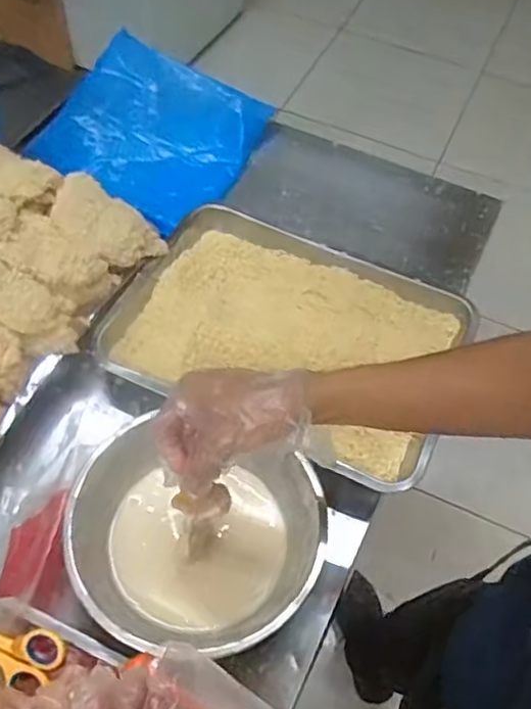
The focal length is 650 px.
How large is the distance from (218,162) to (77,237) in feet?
0.930

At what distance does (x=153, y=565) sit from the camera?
2.046 feet

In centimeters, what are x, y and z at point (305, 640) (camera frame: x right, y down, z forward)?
(3.9, 27.5, 62.6)

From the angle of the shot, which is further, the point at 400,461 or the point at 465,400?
the point at 400,461

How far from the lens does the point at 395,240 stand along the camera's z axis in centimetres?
89.8

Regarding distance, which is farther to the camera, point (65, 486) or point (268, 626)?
point (65, 486)

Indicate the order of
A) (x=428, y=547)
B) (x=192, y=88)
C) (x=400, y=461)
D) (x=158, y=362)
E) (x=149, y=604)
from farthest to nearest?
(x=428, y=547) → (x=192, y=88) → (x=158, y=362) → (x=400, y=461) → (x=149, y=604)

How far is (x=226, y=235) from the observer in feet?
2.861

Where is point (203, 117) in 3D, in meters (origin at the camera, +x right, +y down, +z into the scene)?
(-0.090, -0.344, 0.958)

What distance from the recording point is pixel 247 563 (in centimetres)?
64.9

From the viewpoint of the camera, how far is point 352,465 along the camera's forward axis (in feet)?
2.301

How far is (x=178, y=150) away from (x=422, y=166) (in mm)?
1610

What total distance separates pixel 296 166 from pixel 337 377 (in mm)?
560

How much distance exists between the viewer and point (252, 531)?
2.191ft

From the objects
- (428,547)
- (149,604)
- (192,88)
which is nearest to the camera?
(149,604)

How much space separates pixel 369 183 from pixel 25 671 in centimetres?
75.1

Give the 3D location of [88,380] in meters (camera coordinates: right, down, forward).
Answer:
(-0.208, 0.031, 0.764)

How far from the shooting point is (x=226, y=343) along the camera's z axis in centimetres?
74.9

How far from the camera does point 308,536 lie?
611mm

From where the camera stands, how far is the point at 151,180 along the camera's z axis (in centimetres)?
93.8

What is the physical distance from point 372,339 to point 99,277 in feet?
1.056

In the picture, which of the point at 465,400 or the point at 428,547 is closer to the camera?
the point at 465,400
